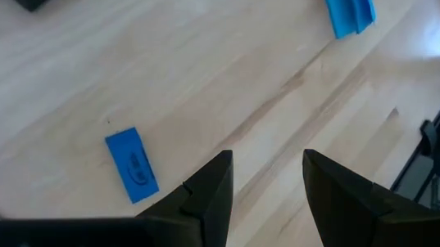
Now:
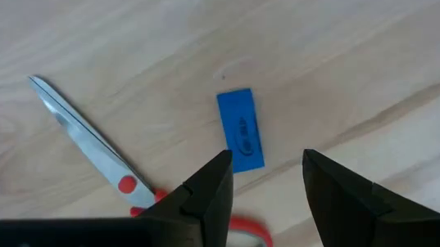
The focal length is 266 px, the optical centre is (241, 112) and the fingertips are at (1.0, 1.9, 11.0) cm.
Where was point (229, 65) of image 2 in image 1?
[111, 110]
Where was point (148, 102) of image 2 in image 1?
[35, 155]
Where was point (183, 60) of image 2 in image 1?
[67, 111]
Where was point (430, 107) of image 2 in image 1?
[266, 119]
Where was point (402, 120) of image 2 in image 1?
[252, 131]
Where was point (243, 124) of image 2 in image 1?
[134, 158]
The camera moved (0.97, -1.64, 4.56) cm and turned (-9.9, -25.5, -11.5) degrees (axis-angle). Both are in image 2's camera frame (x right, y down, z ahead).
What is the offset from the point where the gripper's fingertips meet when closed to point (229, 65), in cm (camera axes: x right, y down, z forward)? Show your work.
In image 1: (111, 110)
Lens distortion: small, but the parallax is too slight for a reliable depth
Depth ≈ 15.6 cm
Right of the camera = (x - centre x) × depth / focal length = (229 - 241) × 15.6 / 266 = -0.7 cm
Down from the camera = (y - centre y) × depth / focal length = (65 - 112) × 15.6 / 266 = -2.8 cm
From the fingertips = (right, down, depth) - fingertips = (-0.7, -2.8, 15.6) - (1.0, 1.9, 11.0) = (-1.7, -4.7, 4.6) cm
Is that point where the fingertips would close? no
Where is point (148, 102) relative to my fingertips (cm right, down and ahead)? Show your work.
In image 1: (35, 155)
Lens distortion: small, but the parallax is too slight for a reliable depth
Depth ≈ 15.7 cm
Right of the camera = (x - centre x) × depth / focal length = (148 - 241) × 15.7 / 266 = -5.5 cm
Down from the camera = (y - centre y) × depth / focal length = (102 - 112) × 15.7 / 266 = -0.6 cm
From the fingertips = (right, down, depth) - fingertips = (-5.5, -0.6, 15.7) - (1.0, 1.9, 11.0) = (-6.5, -2.5, 4.7) cm
Is that point where the fingertips would close? no
